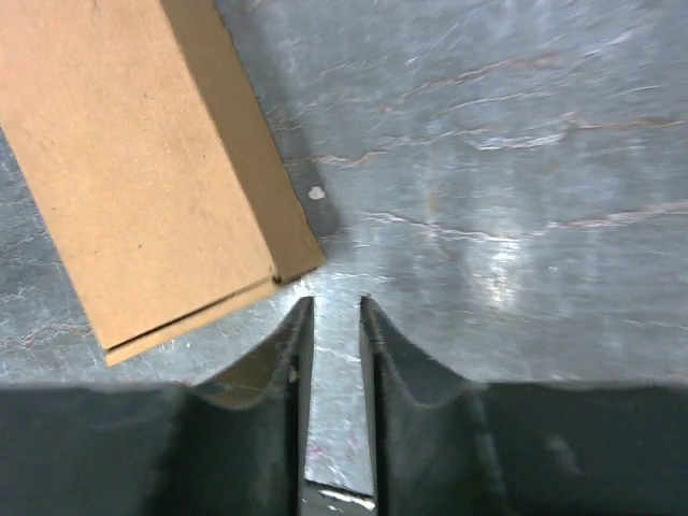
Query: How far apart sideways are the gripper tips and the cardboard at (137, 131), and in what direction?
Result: It comes to 7.7 centimeters left.
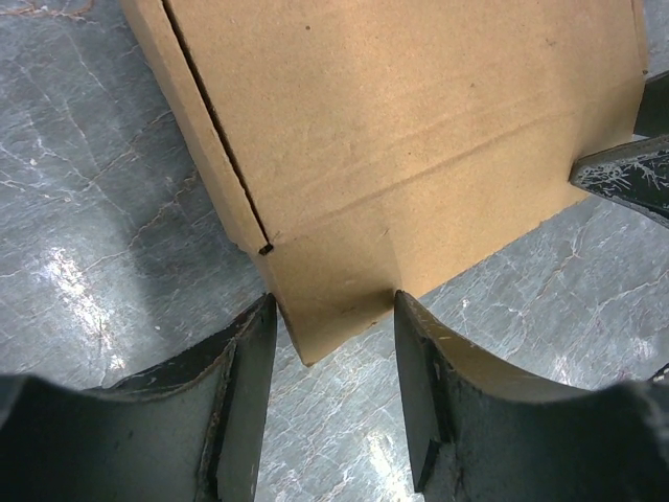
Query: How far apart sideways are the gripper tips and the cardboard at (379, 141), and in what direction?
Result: It comes to 1.5 centimeters right.
